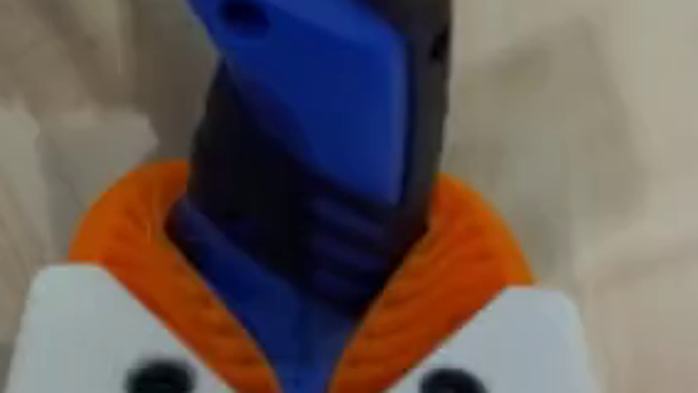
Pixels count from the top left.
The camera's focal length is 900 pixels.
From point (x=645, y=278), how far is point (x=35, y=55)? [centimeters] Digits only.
18.6
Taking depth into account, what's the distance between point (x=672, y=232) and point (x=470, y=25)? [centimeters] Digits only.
9.7
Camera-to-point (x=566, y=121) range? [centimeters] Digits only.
23.9
